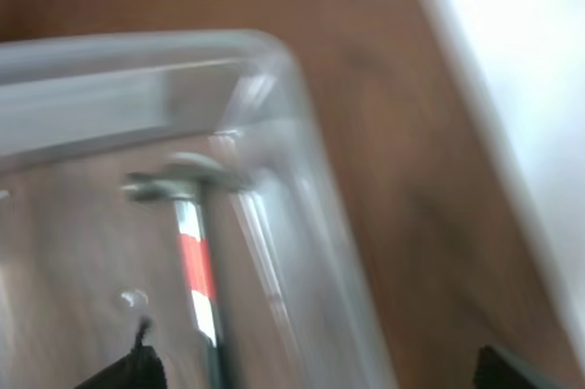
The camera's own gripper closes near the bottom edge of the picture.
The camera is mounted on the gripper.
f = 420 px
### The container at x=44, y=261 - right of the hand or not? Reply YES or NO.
NO

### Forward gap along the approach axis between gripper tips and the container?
12.7 cm

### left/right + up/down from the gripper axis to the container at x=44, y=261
left: 15.0 cm; down: 4.0 cm

